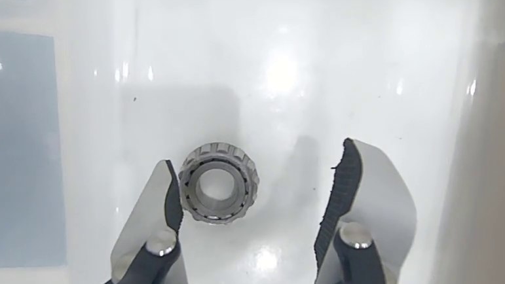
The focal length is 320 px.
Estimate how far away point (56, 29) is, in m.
0.14
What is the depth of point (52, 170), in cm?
15.6
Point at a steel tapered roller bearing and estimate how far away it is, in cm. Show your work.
Pixel: (221, 185)
Endpoints: (214, 143), (224, 224)
Size in the image = √((224 - 214)² + (224 - 143)²) = 82 px
Physical size ≈ 3.8 cm
Distance = focal length · physical size / size in the image = 320 · 3.8 / 82 = 14.8 cm
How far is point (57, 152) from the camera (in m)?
0.15
